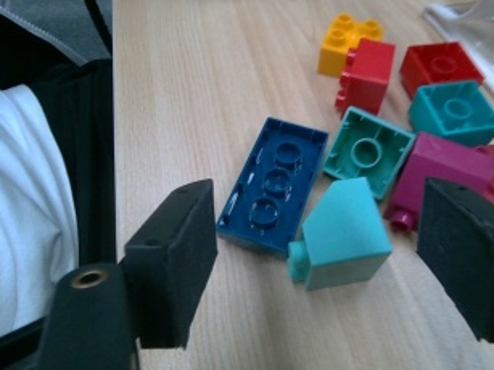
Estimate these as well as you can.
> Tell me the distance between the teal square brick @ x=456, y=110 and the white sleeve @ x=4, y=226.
0.234 meters
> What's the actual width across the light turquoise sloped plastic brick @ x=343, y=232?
0.033 meters
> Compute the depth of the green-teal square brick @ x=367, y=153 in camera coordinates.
0.167 meters
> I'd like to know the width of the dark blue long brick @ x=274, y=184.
0.032 meters
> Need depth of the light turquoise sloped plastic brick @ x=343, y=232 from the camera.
0.123 meters
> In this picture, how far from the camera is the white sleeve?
0.172 meters
